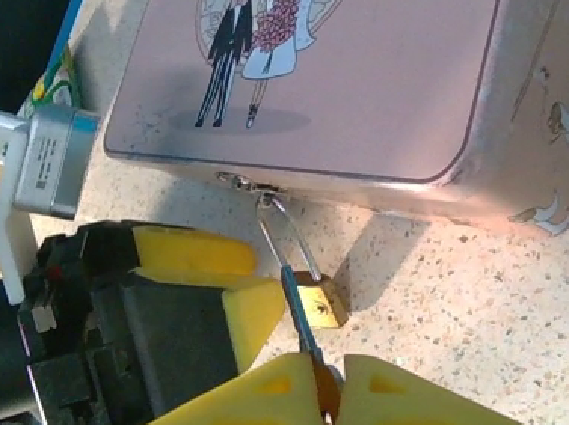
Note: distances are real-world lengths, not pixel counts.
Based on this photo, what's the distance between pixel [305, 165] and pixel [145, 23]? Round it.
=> about 0.18m
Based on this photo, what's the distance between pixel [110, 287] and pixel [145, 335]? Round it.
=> about 0.02m
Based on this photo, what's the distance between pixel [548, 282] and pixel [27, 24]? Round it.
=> about 0.69m
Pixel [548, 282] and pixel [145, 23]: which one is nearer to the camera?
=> pixel [548, 282]
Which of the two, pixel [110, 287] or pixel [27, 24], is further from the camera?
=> pixel [27, 24]
